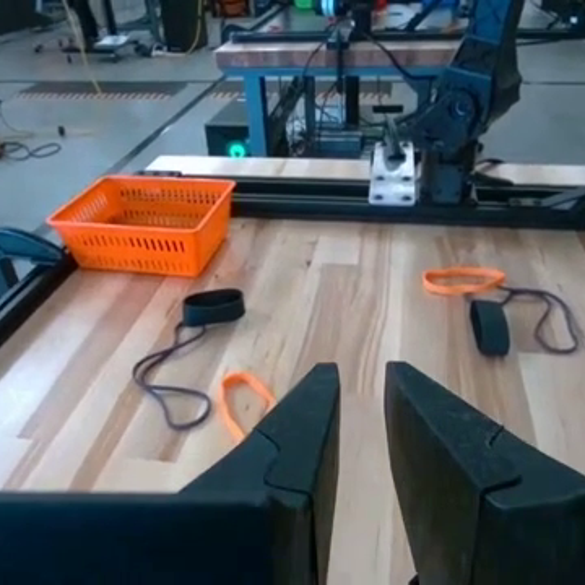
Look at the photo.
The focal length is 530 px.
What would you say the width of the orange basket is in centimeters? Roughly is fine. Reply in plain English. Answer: To fit around the orange basket, the fingers should spread 16cm.
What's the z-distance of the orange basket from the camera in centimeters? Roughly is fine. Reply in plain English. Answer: The estimated depth of the orange basket from the camera is 58cm.
